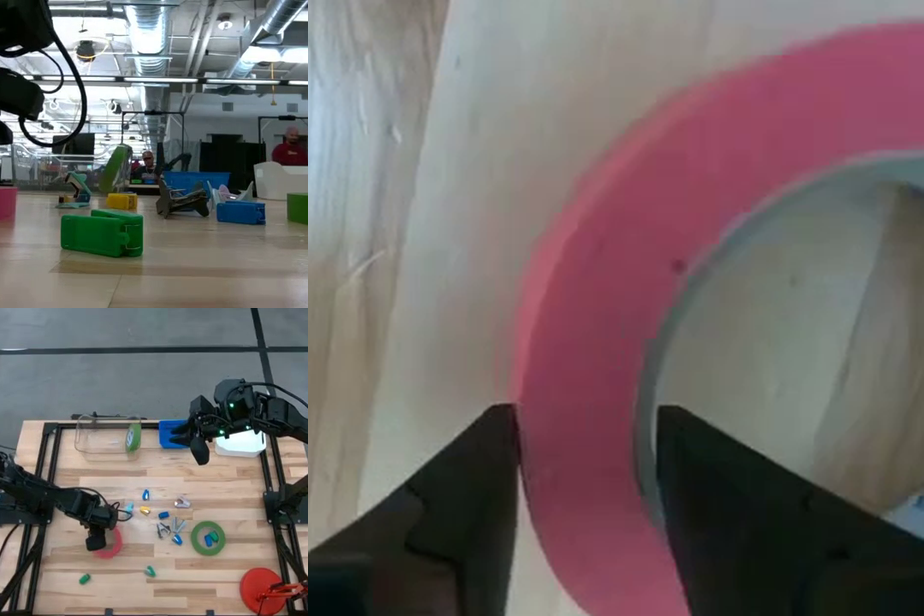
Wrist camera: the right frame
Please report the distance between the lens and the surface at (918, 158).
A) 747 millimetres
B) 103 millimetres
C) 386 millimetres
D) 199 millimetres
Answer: B) 103 millimetres
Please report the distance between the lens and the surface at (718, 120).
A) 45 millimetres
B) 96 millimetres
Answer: B) 96 millimetres
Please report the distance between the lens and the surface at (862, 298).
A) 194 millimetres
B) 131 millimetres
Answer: B) 131 millimetres
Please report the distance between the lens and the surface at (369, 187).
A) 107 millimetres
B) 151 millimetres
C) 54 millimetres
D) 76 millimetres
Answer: A) 107 millimetres
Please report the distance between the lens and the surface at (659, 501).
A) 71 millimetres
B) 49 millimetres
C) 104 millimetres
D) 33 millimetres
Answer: C) 104 millimetres
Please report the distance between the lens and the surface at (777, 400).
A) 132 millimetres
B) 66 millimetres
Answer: A) 132 millimetres
